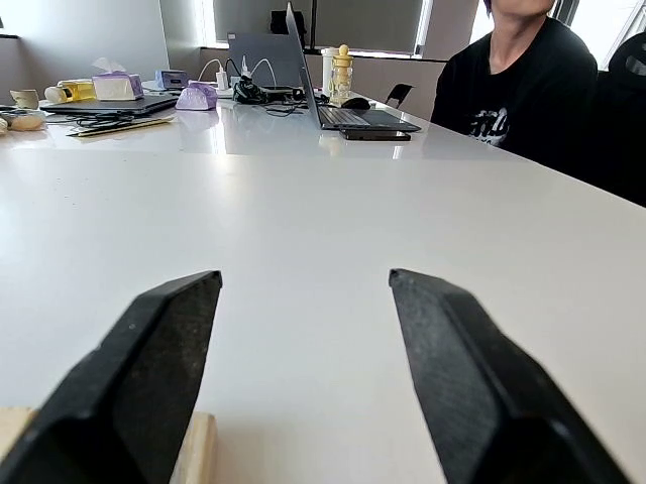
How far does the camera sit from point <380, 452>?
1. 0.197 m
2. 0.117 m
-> 2
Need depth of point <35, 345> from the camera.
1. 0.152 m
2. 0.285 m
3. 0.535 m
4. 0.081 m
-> 1
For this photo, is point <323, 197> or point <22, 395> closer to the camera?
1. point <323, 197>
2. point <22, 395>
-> 2
